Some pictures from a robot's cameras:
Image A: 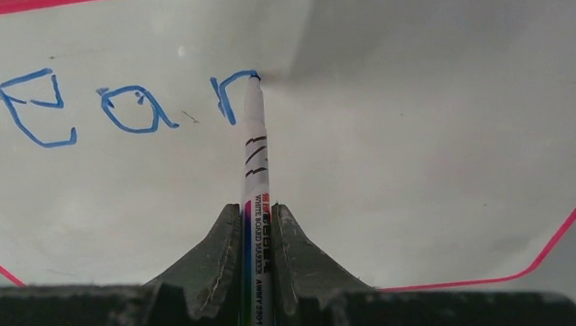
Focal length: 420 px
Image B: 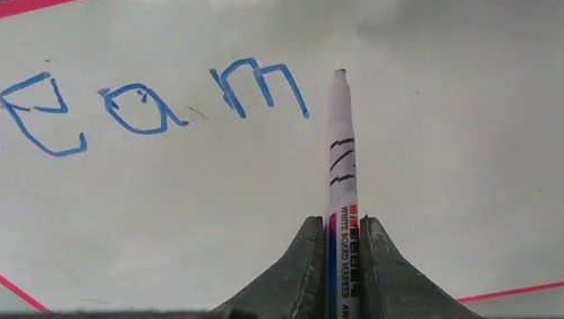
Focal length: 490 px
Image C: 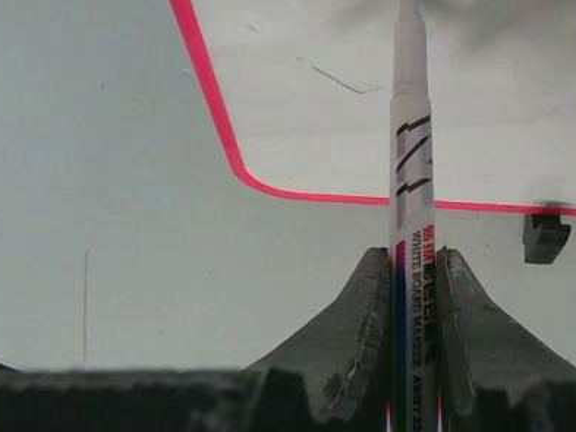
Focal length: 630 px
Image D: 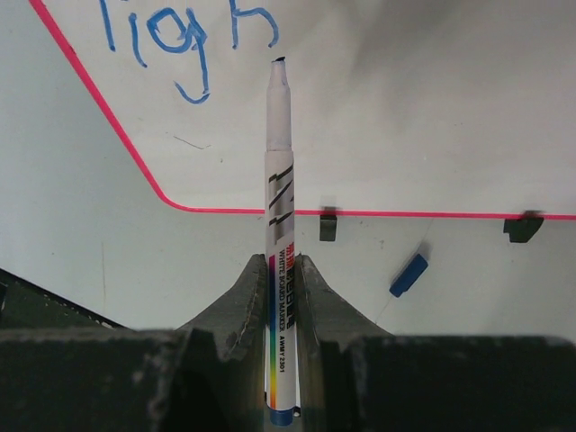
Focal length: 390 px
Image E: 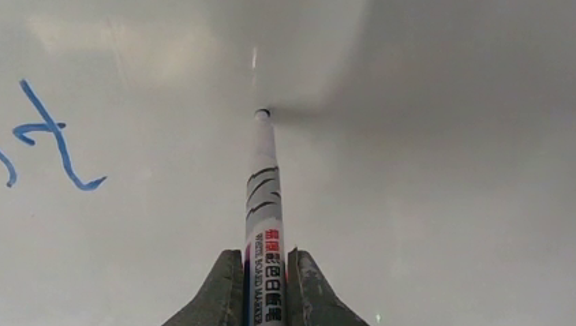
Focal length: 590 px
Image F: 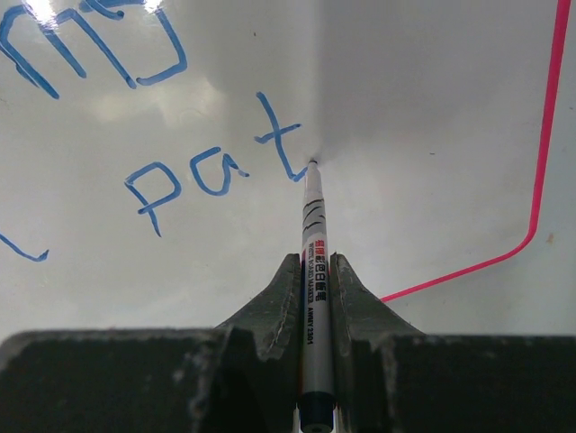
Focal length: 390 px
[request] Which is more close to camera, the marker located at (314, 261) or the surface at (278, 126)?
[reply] the marker located at (314, 261)
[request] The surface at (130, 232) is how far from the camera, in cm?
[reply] 21.5 centimeters
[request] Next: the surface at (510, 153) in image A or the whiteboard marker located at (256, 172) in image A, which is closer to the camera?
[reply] the whiteboard marker located at (256, 172) in image A
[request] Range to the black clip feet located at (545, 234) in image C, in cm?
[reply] 25.6 centimeters
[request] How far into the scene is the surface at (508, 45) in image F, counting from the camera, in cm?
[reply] 16.7 centimeters
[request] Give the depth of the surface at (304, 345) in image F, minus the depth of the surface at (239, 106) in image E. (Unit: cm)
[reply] -9.9 centimeters
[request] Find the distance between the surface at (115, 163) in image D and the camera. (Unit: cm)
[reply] 34.1 centimeters
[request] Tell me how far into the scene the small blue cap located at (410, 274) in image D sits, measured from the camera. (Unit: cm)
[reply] 33.3 centimeters
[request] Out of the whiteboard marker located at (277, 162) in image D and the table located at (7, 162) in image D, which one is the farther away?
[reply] the table
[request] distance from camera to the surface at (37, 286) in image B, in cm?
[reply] 35.1 centimeters
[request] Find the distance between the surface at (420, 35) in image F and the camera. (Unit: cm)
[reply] 16.0 centimeters
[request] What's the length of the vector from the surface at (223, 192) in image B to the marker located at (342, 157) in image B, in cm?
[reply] 13.0 centimeters
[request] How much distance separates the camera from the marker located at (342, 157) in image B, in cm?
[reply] 16.1 centimeters
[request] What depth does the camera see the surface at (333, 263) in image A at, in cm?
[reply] 9.2 centimeters
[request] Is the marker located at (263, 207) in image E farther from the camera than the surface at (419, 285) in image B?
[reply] yes
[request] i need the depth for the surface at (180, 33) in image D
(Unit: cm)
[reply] 17.8 centimeters
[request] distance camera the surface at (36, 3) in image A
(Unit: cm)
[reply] 14.9 centimeters
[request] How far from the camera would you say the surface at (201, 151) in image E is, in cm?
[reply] 20.8 centimeters
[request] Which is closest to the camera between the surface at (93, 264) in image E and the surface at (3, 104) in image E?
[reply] the surface at (3, 104) in image E
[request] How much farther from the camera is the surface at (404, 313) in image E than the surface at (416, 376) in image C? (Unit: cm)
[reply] 14.3 centimeters
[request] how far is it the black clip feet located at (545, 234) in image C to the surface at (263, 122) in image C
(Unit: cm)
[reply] 12.9 centimeters
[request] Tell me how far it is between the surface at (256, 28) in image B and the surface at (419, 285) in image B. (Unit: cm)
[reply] 14.5 centimeters
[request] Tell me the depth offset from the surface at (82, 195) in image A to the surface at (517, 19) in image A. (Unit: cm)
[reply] -6.6 centimeters
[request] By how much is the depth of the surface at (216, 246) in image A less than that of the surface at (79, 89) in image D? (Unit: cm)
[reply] 23.0 centimeters
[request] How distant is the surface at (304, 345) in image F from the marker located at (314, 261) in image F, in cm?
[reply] 3.6 centimeters
